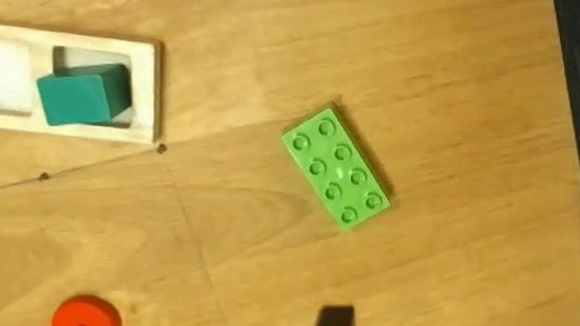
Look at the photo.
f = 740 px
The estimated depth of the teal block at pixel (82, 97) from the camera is 0.393 meters.
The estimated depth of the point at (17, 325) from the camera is 0.475 meters.
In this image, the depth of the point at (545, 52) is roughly 0.396 meters.
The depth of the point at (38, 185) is 0.449 meters.
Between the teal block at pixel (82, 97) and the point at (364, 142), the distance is 0.147 meters.
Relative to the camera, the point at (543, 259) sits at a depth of 0.426 meters.
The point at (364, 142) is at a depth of 0.422 meters.
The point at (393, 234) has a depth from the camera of 0.434 meters.
